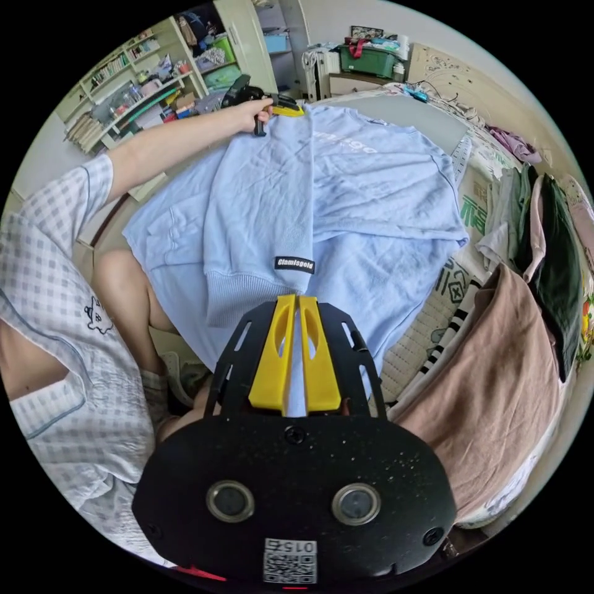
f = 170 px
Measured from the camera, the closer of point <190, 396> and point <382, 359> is point <382, 359>.
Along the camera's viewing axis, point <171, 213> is 280 mm out.
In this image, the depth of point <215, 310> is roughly 217 mm.
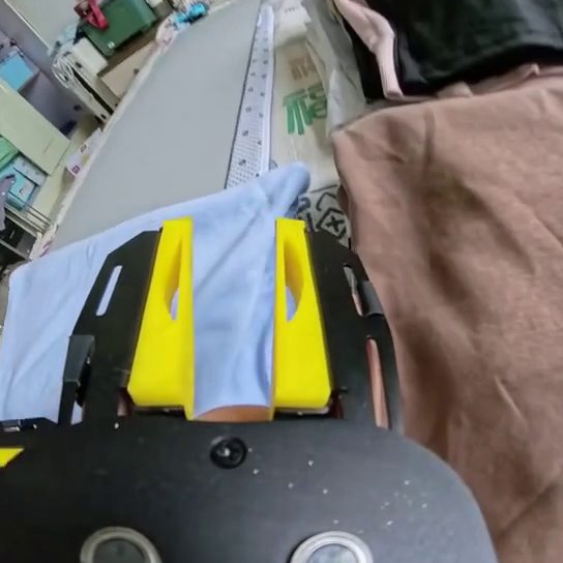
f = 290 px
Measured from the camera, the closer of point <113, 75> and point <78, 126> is point <113, 75>.
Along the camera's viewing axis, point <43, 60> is 1570 mm out.
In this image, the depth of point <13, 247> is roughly 1581 mm.
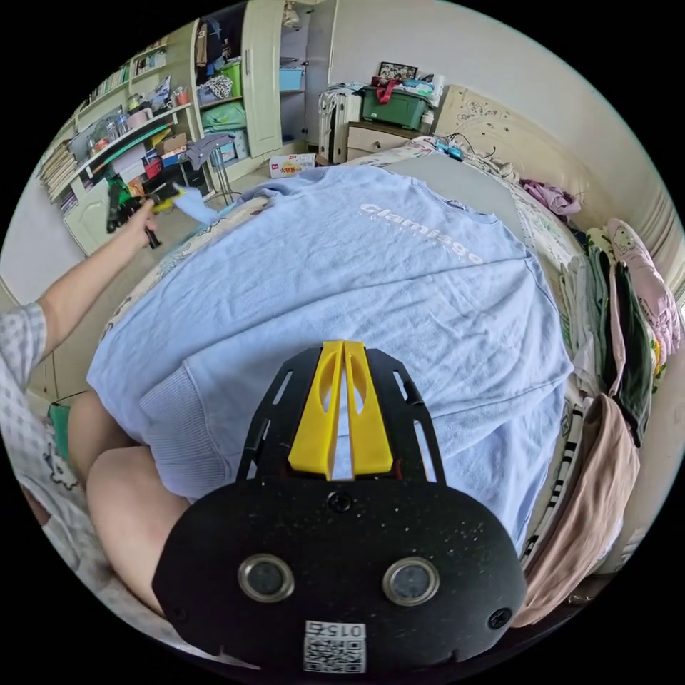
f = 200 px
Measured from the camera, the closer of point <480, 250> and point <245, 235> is point <245, 235>.
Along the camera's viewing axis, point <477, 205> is 454 mm out.
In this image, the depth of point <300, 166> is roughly 1394 mm.
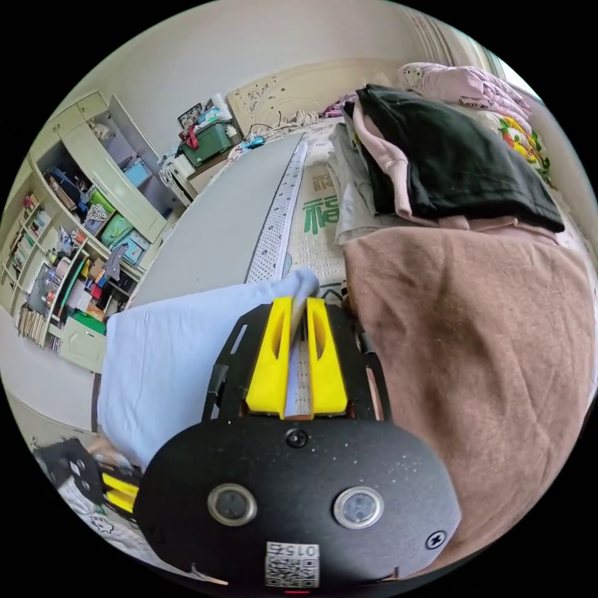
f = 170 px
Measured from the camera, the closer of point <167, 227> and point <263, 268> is point <263, 268>.
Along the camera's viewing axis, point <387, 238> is 135 mm out.
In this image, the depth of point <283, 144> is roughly 807 mm.
